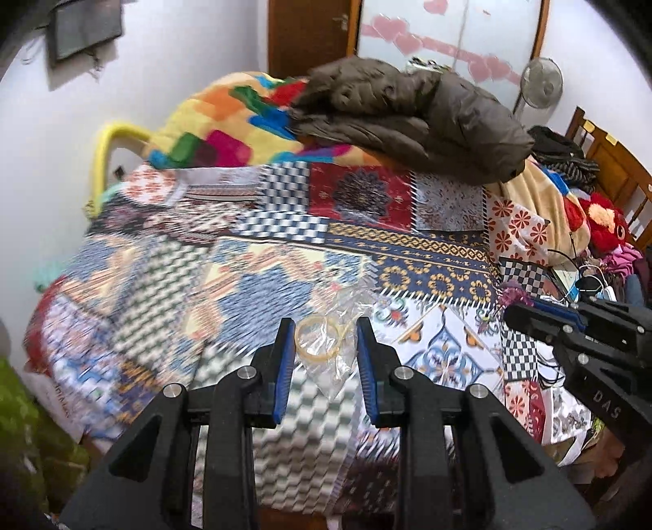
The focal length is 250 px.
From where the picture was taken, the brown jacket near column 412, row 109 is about 14.8 in away.
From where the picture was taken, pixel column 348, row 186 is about 18.1 in away.
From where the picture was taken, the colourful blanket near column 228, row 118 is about 21.2 in away.
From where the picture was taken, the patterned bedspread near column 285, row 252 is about 14.3 in away.
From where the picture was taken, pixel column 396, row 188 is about 17.6 in away.
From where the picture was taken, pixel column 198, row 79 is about 48.6 in away.
